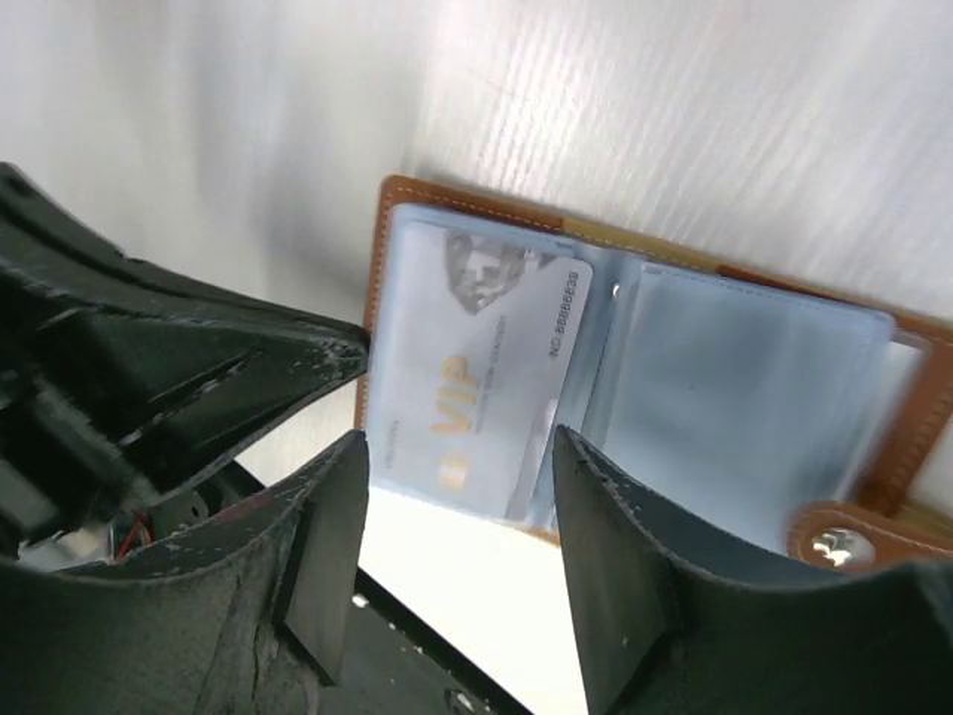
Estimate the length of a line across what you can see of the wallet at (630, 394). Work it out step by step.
Physical size ≈ 14.9 cm
Edges: (371, 332), (923, 466)
Size in pixels = √((923 − 371)² + (466 − 332)²) = 568 px
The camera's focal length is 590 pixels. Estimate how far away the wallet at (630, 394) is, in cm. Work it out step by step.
Depth = focal length × physical size ÷ size in pixels = 590 × 14.9 ÷ 568 = 15.5 cm
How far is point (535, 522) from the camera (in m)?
0.18
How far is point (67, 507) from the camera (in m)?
0.16
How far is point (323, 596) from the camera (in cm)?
10.1
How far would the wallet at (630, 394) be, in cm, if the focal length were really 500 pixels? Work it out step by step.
Depth = focal length × physical size ÷ size in pixels = 500 × 14.9 ÷ 568 = 13.1 cm
